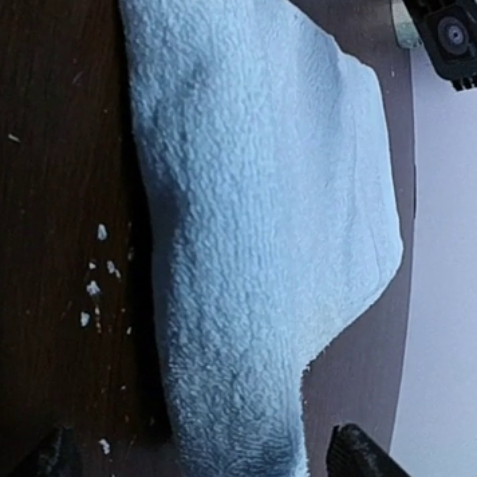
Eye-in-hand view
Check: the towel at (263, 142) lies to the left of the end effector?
No.
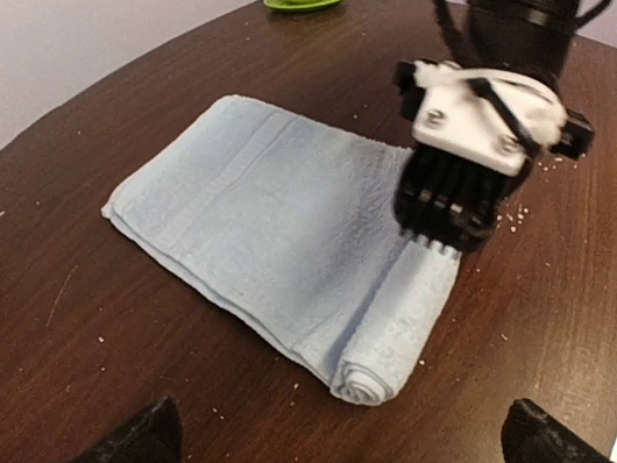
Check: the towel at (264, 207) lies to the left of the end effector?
Yes.
